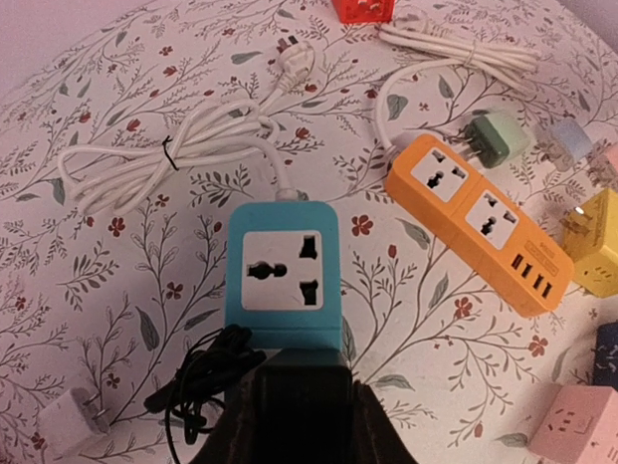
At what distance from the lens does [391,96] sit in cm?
28.8

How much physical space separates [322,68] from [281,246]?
0.23 metres

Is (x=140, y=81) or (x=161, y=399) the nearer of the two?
(x=161, y=399)

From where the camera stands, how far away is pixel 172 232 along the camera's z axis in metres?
0.25

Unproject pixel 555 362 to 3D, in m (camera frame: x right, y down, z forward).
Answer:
(0.192, 0.102, 0.203)

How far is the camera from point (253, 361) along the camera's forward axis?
0.12 meters

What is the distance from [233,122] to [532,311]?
0.928 ft

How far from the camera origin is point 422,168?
0.744 feet

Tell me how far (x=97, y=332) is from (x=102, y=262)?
0.06 m

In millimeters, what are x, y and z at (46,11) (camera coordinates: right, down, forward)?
(-339, -285, 281)

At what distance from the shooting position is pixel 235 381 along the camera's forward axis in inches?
4.66

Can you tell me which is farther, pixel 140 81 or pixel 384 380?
pixel 140 81

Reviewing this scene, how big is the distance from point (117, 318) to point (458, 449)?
0.873 feet

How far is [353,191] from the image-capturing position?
256mm

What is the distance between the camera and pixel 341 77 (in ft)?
0.98

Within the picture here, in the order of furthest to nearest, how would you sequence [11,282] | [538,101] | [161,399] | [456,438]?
[538,101] → [11,282] → [456,438] → [161,399]

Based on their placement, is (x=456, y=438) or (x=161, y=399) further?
(x=456, y=438)

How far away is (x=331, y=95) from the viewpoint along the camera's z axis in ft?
0.95

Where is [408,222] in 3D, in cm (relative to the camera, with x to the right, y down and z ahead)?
(7.4, -0.7, 24.6)

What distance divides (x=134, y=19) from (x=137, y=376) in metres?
0.43

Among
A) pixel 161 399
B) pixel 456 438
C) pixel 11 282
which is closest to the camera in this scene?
pixel 161 399

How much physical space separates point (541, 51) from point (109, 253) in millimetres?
527

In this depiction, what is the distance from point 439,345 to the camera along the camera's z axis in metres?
0.21
